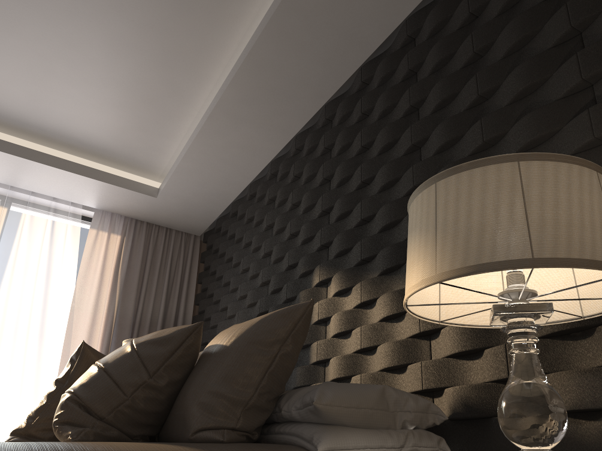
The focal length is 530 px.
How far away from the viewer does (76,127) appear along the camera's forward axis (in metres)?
3.88

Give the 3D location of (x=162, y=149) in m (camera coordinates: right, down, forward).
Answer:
(-1.04, -0.58, 4.10)

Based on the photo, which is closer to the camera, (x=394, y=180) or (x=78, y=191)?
(x=394, y=180)

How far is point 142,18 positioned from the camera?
9.40 feet

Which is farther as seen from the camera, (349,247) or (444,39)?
(349,247)

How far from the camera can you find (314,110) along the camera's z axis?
3209 millimetres

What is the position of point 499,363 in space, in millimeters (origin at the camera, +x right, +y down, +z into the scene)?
(588, 410, 1515)

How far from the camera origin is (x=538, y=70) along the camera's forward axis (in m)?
1.62

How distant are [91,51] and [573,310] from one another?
2.93 m

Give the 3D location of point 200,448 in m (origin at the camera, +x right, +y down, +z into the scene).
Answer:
(-0.26, 0.58, 1.40)

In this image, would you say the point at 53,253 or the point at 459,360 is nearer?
the point at 459,360

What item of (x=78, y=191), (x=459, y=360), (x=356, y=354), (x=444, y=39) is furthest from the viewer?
(x=78, y=191)

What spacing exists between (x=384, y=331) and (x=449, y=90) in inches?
39.5

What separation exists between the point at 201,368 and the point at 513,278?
1155 mm

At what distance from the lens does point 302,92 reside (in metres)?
3.05

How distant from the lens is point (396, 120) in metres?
2.37

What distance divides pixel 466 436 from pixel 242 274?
250 cm

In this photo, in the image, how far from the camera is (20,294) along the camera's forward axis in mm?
4250

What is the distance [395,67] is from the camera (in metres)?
2.49

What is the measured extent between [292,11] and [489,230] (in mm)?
1934

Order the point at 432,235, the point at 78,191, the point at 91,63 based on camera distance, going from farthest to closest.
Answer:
the point at 78,191 → the point at 91,63 → the point at 432,235

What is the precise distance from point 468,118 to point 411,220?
1.00 metres

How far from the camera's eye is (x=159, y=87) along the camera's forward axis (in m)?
3.40
